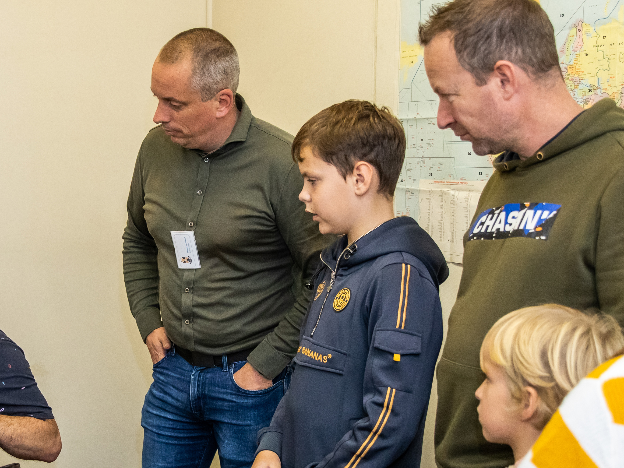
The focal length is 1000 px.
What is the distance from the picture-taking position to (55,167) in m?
3.60

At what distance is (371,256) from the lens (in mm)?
2090

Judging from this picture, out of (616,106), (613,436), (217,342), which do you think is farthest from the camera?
(217,342)

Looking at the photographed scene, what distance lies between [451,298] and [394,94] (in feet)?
2.03

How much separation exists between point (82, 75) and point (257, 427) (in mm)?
1649

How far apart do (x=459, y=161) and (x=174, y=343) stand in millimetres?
926

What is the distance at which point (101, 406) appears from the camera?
12.3ft

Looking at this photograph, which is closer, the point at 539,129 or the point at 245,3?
the point at 539,129

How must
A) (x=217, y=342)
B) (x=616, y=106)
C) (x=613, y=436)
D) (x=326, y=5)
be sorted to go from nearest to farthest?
(x=613, y=436) < (x=616, y=106) < (x=217, y=342) < (x=326, y=5)

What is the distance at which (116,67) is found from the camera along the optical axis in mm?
3725

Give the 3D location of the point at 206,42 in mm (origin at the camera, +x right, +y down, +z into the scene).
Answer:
(-280, -504, 2671)

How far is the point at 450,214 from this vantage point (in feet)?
9.17

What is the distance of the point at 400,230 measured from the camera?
6.92 feet

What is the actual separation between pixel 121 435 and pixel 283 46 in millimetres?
1574

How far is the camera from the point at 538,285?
5.81 feet

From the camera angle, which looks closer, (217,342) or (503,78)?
(503,78)

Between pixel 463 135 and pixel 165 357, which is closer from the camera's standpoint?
pixel 463 135

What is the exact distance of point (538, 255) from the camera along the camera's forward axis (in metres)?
1.77

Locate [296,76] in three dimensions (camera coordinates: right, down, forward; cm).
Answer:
(-6, -52, 341)

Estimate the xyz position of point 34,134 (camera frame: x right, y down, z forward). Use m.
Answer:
(-1.00, -0.36, 3.56)

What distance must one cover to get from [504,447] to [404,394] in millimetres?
237

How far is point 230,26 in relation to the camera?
12.5 feet

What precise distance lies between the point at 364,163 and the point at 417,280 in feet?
0.90
